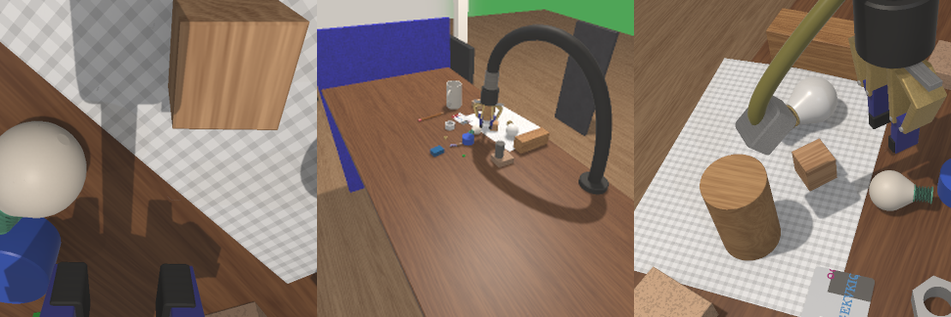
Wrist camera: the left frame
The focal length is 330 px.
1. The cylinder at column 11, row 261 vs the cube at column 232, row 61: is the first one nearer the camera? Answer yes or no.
No
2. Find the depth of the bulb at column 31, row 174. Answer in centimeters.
Roughly 10.9cm
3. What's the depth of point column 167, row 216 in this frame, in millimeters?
Roughly 173mm
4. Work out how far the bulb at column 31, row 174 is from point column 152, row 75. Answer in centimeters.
Roughly 5.8cm
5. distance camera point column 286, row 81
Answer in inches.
Roughly 3.7in
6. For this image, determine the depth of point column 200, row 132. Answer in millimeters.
Roughly 140mm
